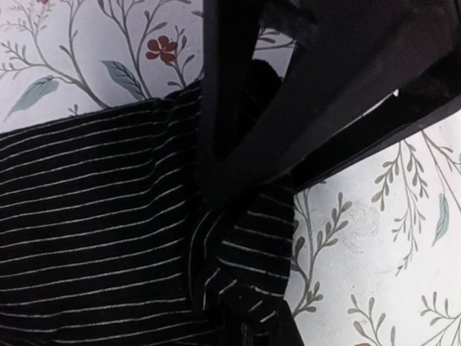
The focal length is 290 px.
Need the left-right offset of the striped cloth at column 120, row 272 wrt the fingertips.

Left 4.9 centimetres

